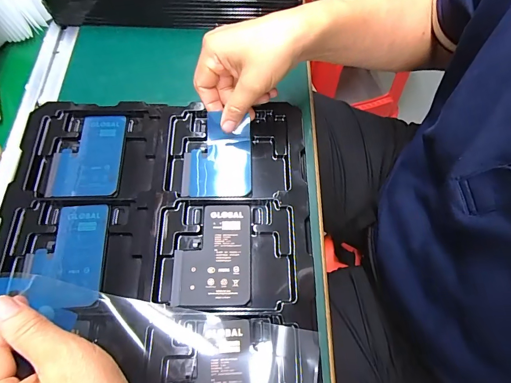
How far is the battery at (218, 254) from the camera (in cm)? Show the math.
Edge pixels: (210, 206), (210, 307)
Actual span ≈ 8.9 cm
Span in the image = 307 - 206 = 101 px
Focal length ≈ 330 px
Distance = focal length * actual span / span in the image = 330 * 8.9 / 101 = 29.1 cm
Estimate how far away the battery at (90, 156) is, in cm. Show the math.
Edge pixels: (45, 196), (125, 117)
Actual span ≈ 11.2 cm
Span in the image = sqrt((125 - 45)^2 + (196 - 117)^2) = 112 px
Distance = focal length * actual span / span in the image = 330 * 11.2 / 112 = 33.0 cm
